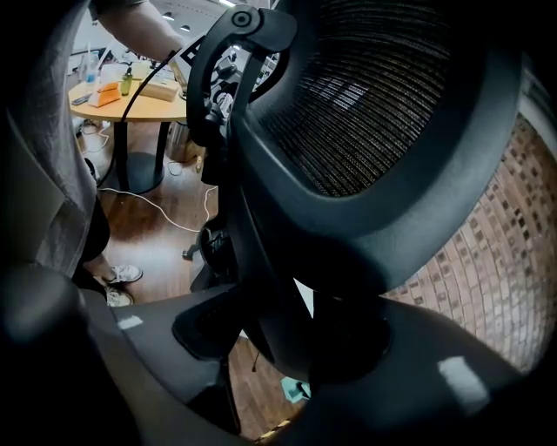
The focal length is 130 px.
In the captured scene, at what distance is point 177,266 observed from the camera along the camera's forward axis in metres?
0.746

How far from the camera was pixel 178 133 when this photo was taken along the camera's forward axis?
1173 mm

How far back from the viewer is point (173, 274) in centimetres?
70.7

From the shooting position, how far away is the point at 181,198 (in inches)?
39.43

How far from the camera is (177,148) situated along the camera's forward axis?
120.6cm

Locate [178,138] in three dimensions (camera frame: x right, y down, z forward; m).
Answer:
(-1.231, -1.006, 1.214)

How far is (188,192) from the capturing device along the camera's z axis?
42.14 inches

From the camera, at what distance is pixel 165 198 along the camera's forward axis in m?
0.902

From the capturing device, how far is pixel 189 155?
50.24 inches

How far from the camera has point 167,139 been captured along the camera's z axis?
1.178 metres

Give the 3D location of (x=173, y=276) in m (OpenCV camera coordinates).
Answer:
(-0.713, 0.379, 0.702)
